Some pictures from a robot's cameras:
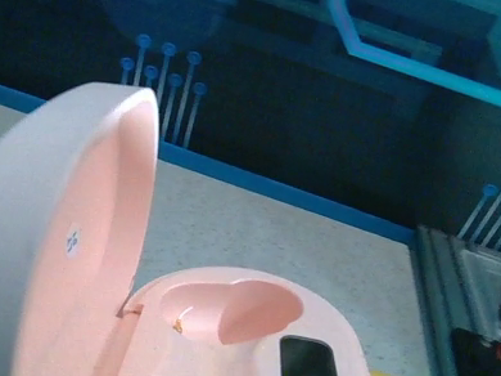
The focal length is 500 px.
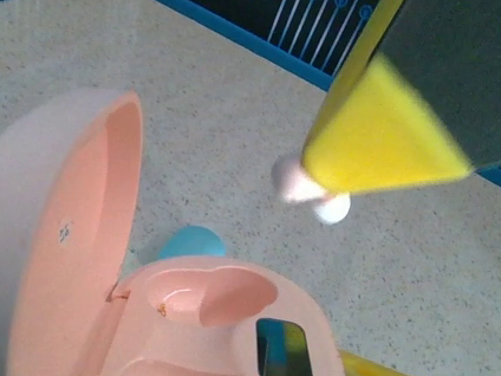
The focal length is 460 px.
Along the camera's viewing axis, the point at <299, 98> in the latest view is 23.0 inches out.
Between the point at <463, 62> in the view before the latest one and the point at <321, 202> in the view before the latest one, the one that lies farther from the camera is the point at <321, 202> in the view before the latest one.
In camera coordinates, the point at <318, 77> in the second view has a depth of 26.5 inches.
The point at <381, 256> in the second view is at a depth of 16.5 inches.
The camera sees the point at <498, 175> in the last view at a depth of 24.8 inches.
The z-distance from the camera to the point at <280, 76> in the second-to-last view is 26.7 inches.
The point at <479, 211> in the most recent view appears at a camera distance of 20.7 inches.
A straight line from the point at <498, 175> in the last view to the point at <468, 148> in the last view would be 23.2 inches long.
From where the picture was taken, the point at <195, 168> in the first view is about 29.7 inches away.
